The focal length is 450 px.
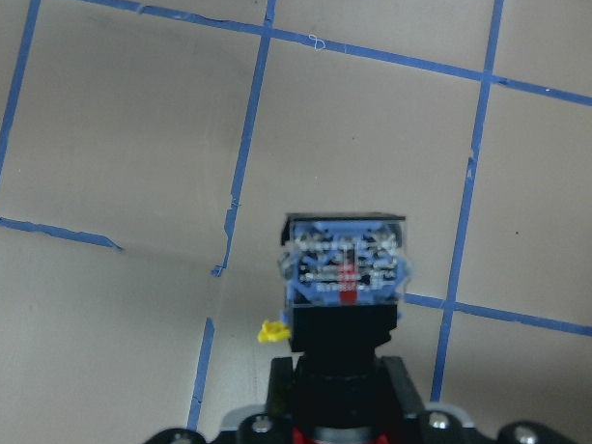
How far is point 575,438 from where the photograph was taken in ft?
1.50

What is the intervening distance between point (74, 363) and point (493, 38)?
0.55 metres

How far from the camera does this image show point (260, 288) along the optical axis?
0.45 metres

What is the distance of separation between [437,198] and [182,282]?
277 mm

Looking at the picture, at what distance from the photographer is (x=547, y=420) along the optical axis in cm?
45.8

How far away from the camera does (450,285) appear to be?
18.20 inches

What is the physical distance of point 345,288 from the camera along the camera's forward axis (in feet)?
0.41

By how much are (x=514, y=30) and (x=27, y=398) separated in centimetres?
62.8

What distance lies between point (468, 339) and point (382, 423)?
0.37 m

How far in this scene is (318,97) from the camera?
46.8 cm

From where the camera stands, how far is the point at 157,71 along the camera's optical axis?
0.46 meters

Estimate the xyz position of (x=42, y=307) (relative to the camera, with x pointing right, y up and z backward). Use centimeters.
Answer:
(-25.0, -8.5, -44.5)

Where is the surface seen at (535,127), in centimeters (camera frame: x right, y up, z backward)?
(25.5, 10.0, -47.5)

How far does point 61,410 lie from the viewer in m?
0.44

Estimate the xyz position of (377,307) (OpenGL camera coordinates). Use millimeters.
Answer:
(23, -24, -127)

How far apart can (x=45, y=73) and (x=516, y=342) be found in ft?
1.82

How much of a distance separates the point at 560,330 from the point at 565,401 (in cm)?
7.3

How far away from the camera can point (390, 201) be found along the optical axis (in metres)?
0.47
